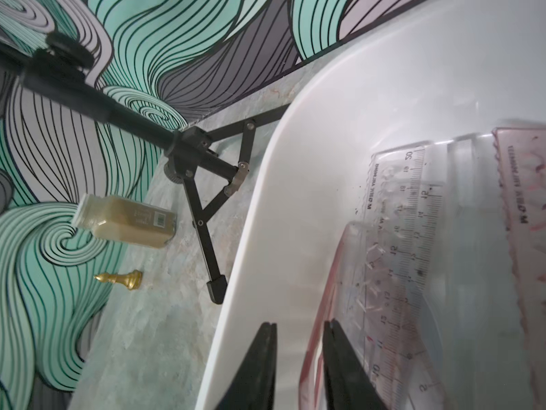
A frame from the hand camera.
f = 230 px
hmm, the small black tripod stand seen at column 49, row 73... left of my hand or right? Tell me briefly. Confirmed: left.
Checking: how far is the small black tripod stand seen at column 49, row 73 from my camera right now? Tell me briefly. It's about 130 mm away.
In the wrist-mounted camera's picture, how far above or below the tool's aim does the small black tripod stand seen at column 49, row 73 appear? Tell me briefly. 91 mm up relative to the gripper axis.
